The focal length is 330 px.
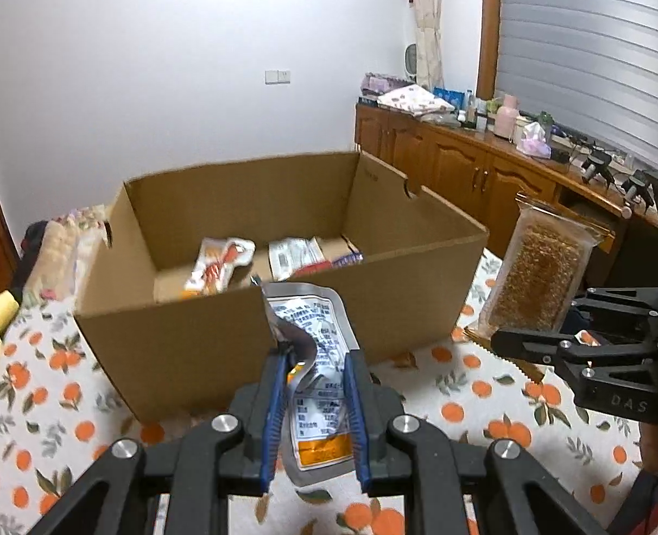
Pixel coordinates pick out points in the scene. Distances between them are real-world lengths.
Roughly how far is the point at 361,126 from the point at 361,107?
0.139m

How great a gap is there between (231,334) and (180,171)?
23.6 cm

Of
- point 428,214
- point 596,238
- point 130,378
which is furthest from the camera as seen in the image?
point 428,214

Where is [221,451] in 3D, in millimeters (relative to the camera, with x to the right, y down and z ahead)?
(-25, 42, 65)

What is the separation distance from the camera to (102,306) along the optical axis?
18.7 cm

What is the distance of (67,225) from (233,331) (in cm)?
111.8

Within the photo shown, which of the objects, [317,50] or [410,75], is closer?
[317,50]

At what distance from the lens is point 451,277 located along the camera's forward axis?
257 millimetres

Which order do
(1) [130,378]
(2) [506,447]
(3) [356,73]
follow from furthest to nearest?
(3) [356,73]
(1) [130,378]
(2) [506,447]

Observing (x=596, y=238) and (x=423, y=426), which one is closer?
(x=423, y=426)

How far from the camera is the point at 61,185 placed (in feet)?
4.935

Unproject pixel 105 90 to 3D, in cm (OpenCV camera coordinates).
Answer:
(-124.9, -100.7, 137.5)

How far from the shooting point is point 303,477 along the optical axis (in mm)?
92

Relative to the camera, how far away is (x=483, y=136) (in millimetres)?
1510

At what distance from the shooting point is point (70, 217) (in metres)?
0.963

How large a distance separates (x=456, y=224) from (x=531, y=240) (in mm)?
108

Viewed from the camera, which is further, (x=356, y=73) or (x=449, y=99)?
(x=356, y=73)

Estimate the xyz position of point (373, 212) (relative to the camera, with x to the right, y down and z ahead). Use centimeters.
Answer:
(5.4, -6.7, 40.1)

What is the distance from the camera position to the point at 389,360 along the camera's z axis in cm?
29.4

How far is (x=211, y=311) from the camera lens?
0.179m

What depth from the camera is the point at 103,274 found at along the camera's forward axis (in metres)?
0.205

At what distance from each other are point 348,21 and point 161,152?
1488 millimetres

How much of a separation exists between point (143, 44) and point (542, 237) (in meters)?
2.051
